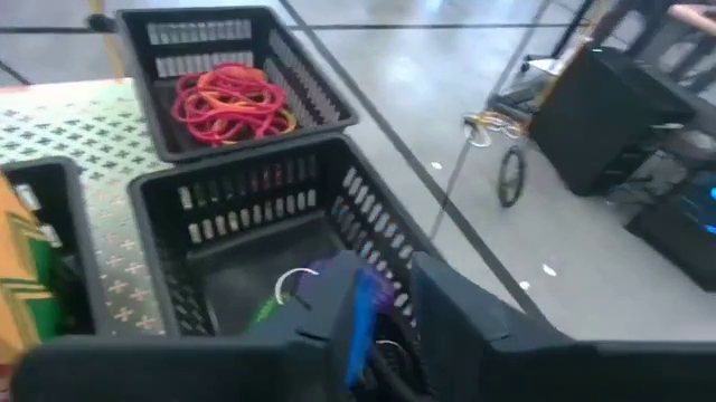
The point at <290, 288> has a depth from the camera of 0.6 feet.
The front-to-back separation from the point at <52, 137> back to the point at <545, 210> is 5.2 feet.
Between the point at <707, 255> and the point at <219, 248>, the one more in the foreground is the point at <219, 248>.
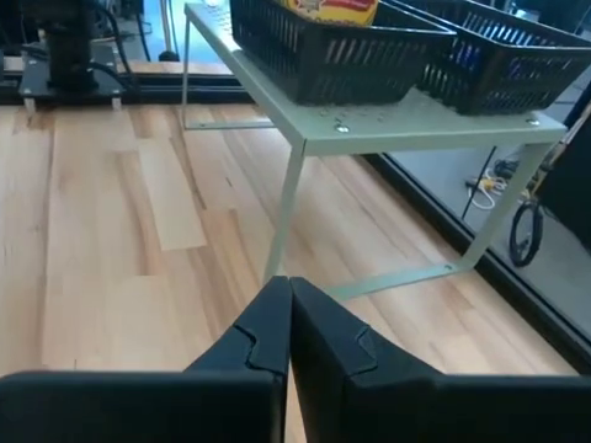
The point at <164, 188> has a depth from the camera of 1.4 feet.
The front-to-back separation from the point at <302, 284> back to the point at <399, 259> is 1.0 feet.
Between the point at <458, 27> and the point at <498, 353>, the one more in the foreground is the point at <458, 27>.
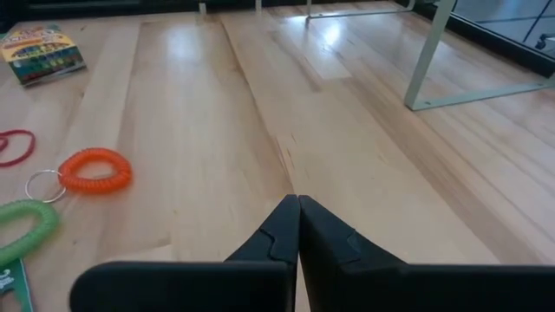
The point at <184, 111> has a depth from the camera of 1.0 feet.
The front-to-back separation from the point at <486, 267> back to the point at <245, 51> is 1.2 feet.
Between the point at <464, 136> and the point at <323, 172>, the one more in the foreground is the point at <323, 172>.
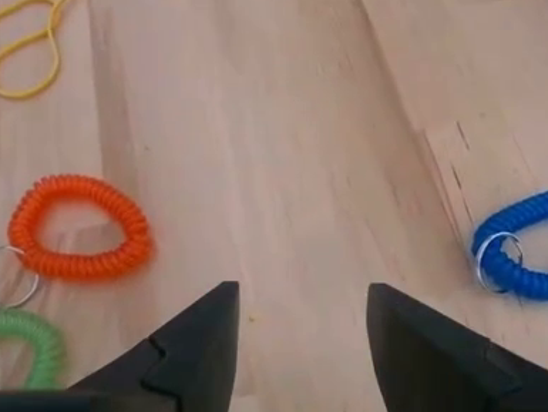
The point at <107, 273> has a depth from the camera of 0.6 feet.
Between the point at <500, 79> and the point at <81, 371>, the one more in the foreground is the point at <81, 371>.
